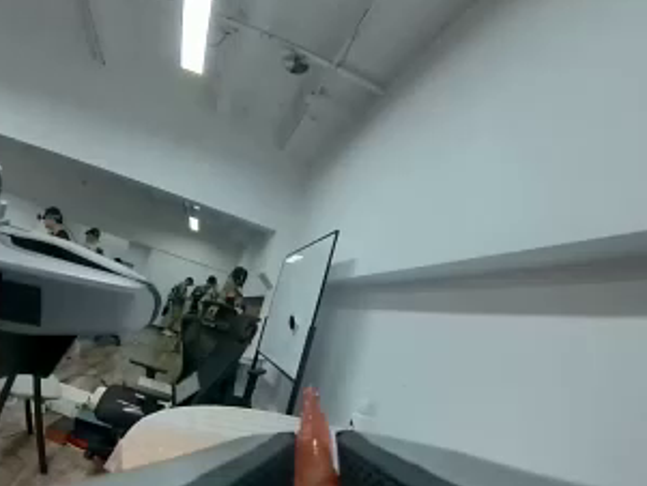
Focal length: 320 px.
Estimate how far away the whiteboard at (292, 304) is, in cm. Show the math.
Real size ≈ 87.0 cm
Edge pixels: (274, 364), (311, 243)
Size in pixels = √((311 - 274)² + (364 - 243)²) = 127 px
Depth = focal length · real size / size in pixels = 320 · 87.0 / 127 = 219.2 cm
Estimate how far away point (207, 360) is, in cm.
189.0
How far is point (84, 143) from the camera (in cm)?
295.2
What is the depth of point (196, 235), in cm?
500.7
